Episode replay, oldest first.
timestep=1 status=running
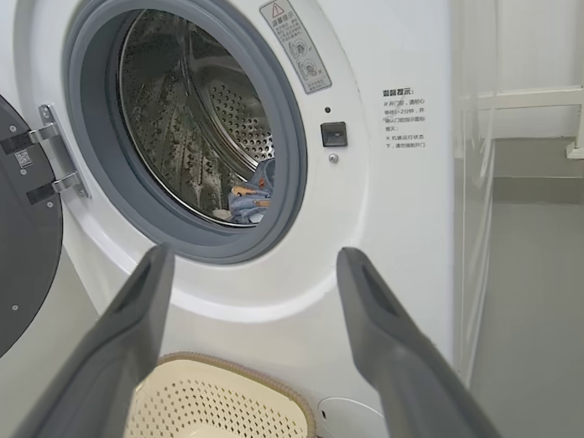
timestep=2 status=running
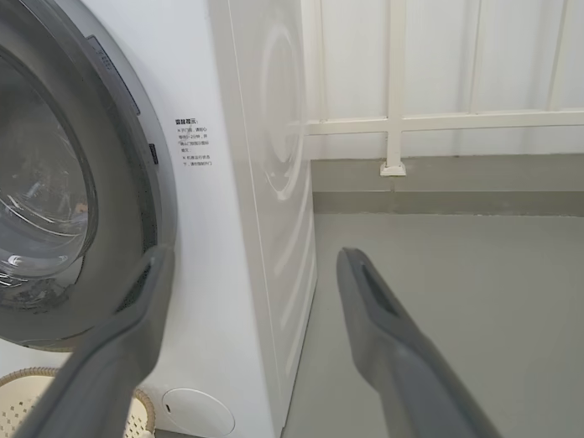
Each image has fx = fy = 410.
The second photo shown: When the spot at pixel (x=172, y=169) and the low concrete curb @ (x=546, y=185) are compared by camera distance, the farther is the low concrete curb @ (x=546, y=185).
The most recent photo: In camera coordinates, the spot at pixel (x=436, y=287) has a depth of 885 mm.
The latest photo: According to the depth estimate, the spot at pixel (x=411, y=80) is 1097 mm from the camera.
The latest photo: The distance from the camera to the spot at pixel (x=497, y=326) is 776 mm.
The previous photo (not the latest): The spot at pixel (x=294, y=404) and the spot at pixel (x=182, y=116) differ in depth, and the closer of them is the spot at pixel (x=294, y=404).
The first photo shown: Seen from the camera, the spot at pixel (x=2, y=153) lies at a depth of 448 mm.
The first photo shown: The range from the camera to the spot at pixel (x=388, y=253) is 369 mm.
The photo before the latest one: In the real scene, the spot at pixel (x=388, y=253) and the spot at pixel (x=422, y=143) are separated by 106 mm, point to point.
